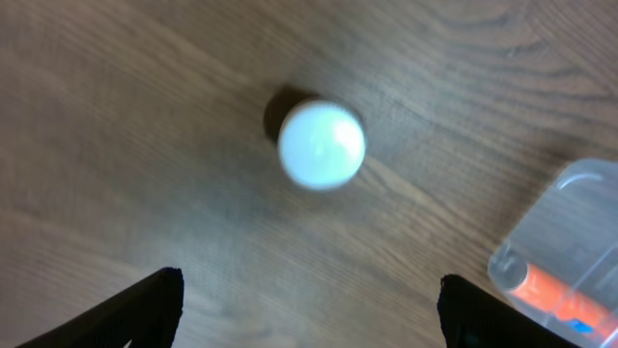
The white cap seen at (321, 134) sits 4.6 centimetres from the gripper's fingertips.
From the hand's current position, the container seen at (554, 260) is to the right.
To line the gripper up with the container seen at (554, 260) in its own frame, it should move 19.2 centimetres to the right and 9.4 centimetres down.
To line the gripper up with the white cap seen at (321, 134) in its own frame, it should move 0.4 centimetres to the right and 4.1 centimetres up.
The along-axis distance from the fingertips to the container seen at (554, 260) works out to 11.8 centimetres.
